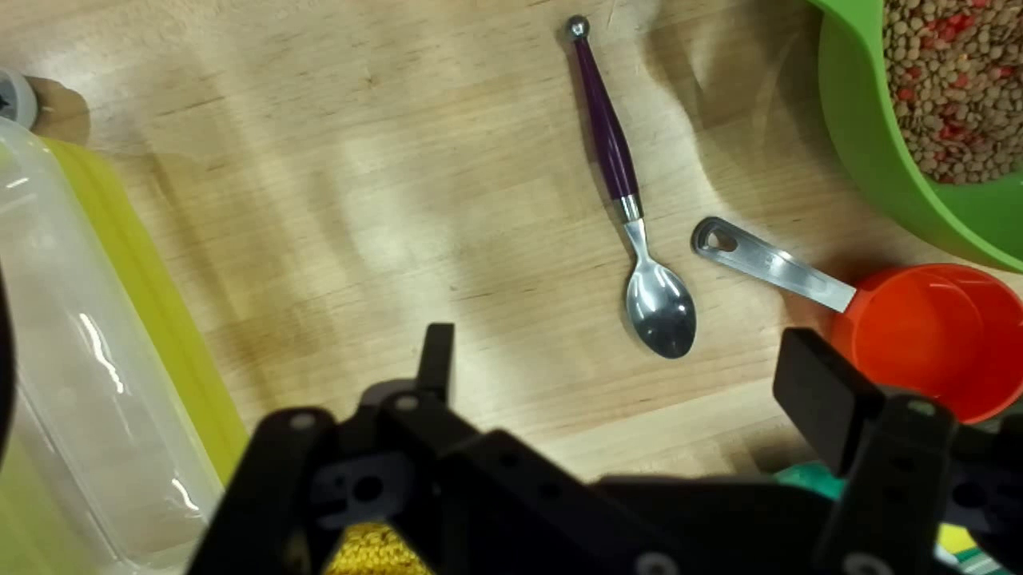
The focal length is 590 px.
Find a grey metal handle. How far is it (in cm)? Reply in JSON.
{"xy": [744, 252], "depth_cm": 28.1}
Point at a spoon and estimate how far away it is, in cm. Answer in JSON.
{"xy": [658, 300], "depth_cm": 28.8}
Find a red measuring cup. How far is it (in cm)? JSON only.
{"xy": [929, 320], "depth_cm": 29.0}
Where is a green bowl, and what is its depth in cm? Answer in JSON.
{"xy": [932, 206], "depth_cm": 20.4}
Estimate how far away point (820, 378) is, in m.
0.139
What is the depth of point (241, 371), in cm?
29.9
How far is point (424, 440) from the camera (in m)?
0.103
